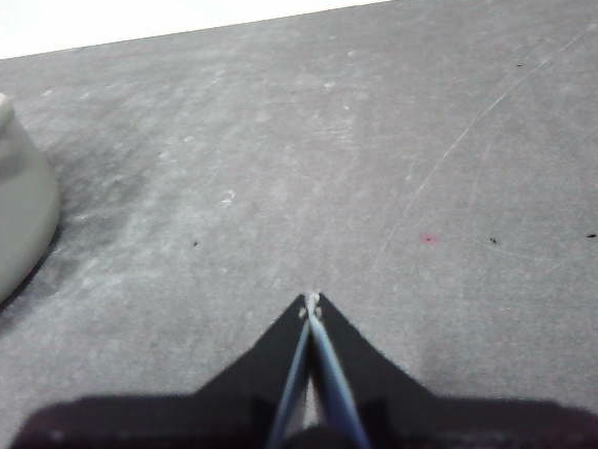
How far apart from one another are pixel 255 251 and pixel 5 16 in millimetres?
776

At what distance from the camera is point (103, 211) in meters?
0.38

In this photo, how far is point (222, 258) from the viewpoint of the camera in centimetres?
31.0

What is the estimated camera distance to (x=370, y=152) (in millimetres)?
372

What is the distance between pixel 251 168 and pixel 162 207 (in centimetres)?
7.8

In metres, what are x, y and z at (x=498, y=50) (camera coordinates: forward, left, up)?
(0.471, -0.204, 0.179)

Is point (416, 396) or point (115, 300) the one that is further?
point (115, 300)

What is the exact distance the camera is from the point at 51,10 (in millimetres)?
783

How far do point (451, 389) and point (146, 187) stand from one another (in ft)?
0.97

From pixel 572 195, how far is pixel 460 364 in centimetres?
14.5

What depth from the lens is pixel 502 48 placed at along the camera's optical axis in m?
0.47

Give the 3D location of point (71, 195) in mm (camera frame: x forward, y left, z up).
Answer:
(416, 199, 26)

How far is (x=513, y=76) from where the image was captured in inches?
16.64

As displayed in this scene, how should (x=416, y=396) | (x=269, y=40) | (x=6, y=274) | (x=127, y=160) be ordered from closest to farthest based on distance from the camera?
(x=416, y=396) → (x=6, y=274) → (x=127, y=160) → (x=269, y=40)

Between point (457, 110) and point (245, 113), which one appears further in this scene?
point (245, 113)

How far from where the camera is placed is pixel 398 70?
483mm

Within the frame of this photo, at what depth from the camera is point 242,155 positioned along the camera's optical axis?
0.41 meters

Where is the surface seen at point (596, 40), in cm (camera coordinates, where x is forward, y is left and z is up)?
(44.4, -28.9, 17.9)

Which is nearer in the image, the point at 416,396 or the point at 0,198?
the point at 416,396

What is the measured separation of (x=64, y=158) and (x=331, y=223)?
1.021 ft

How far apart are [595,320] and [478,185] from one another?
0.12m

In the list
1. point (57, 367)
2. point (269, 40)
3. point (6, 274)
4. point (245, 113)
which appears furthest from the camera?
point (269, 40)

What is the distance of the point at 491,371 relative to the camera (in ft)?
0.69
